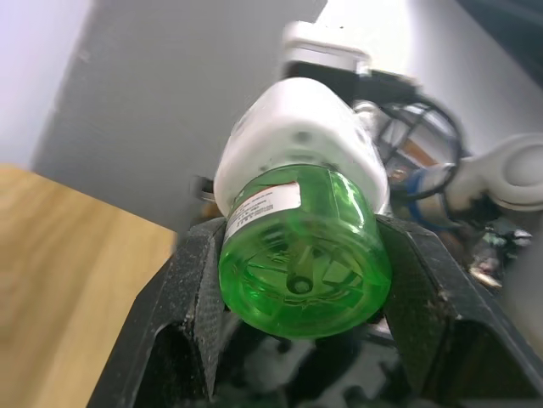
### In this picture, how far from the camera is the point at (346, 131)? Round it. Spell it out.
Four inches

### Who's farther from the camera here, the point at (87, 289) or the point at (176, 300)?
The point at (87, 289)

### What is the true 3D distance from the point at (90, 259) to the point at (40, 350)? Round it. Spell it out.
Six inches

### Estimate depth: the point at (319, 76). Round it. Spell it out.
Seven inches

### Is the point at (18, 246) less than 10 inches from the camera? True or false?
False

### Determine whether the point at (90, 259) is positioned farther from the camera than the point at (40, 350). True or false?
True

### Straight-line distance, the point at (176, 300) to the point at (319, 76)? Round it. Spell it out.
Five inches

